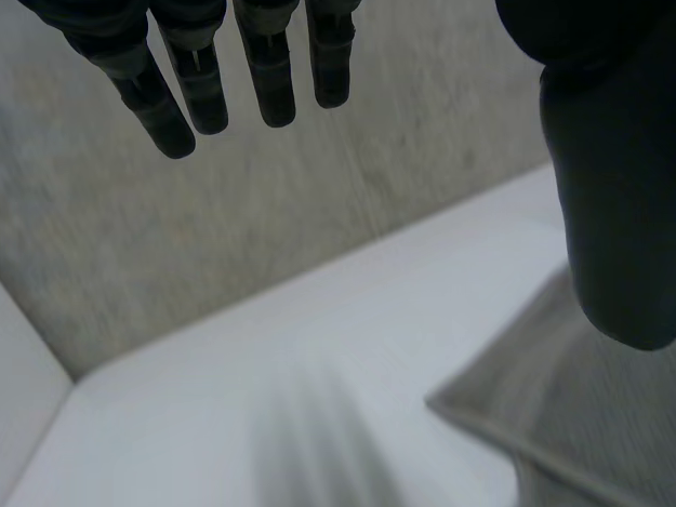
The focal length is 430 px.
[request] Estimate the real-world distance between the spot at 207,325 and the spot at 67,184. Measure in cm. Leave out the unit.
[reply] 29.3
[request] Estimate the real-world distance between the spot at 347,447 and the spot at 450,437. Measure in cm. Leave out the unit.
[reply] 9.2
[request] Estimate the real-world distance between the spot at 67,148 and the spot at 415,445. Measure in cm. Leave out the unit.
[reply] 60.7
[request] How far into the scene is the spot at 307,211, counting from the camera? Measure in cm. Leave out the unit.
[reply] 72.2
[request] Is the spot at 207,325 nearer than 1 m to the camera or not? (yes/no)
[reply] yes
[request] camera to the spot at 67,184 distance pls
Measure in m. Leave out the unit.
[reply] 0.621
